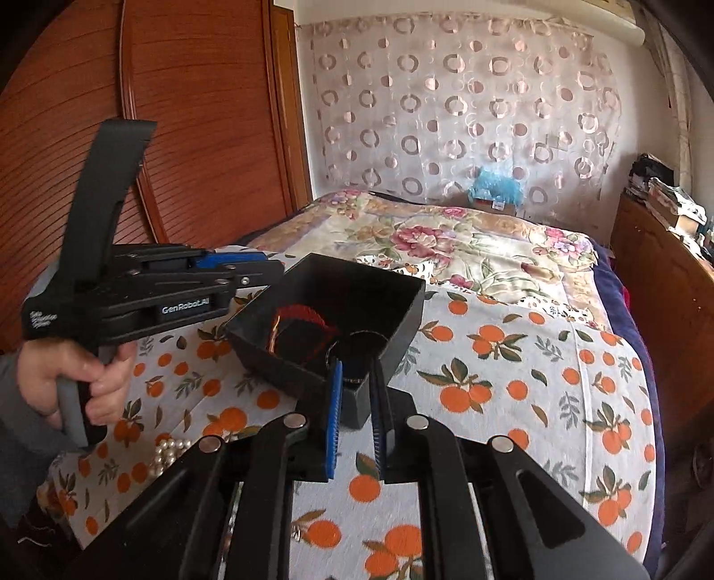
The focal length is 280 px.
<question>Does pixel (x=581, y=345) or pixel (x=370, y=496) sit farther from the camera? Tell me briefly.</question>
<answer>Pixel (x=581, y=345) is more distant.</answer>
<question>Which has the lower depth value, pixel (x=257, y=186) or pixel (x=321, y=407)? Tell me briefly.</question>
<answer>Pixel (x=321, y=407).</answer>
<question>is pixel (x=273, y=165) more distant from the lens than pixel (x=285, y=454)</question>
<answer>Yep</answer>
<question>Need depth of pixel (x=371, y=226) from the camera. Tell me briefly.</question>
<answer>1.175 metres, roughly.</answer>
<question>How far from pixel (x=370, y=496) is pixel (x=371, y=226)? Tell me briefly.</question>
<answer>Around 1.124 metres, point to point.</answer>
